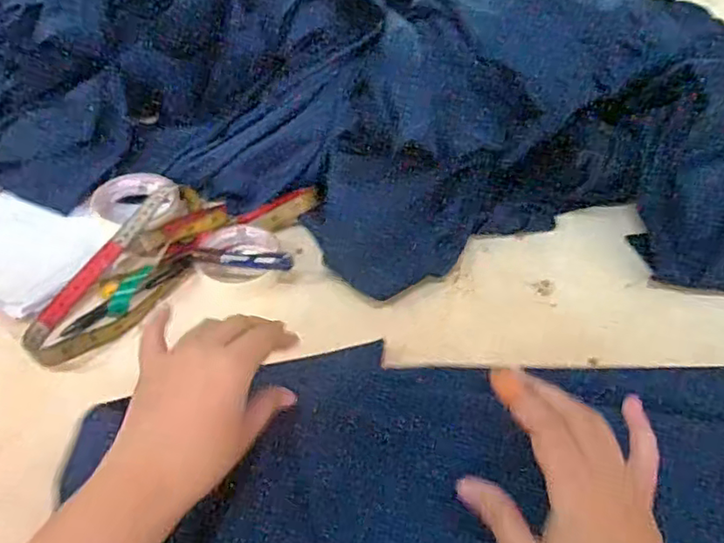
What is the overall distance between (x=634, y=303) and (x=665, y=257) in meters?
0.073

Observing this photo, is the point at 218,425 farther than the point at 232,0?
No

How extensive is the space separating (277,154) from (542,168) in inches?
11.07

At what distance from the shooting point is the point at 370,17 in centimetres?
67.0

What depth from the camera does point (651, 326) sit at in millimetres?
531

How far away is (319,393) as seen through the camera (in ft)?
1.427

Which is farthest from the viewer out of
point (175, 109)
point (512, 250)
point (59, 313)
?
point (175, 109)

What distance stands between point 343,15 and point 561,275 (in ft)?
1.226

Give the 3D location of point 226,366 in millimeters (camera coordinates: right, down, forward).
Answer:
(-75, 53, 333)

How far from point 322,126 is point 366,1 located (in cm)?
17.2

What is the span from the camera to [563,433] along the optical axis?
296 mm

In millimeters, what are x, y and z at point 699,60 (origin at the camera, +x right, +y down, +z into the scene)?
(378, -236, 668)

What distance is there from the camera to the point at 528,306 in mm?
561

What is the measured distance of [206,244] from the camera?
600 millimetres

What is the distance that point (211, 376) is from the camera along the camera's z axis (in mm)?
329

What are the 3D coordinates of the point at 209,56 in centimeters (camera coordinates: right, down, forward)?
(-18.1, -25.5, 70.8)

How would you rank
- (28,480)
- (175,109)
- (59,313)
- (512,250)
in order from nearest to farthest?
(28,480) → (59,313) → (512,250) → (175,109)

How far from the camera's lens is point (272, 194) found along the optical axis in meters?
0.645

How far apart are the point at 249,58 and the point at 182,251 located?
0.819 ft

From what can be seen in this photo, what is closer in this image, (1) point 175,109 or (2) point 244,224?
(2) point 244,224

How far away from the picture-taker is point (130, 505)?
30.5cm

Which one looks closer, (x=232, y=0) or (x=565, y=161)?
(x=565, y=161)

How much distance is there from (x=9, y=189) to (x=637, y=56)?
2.338 ft
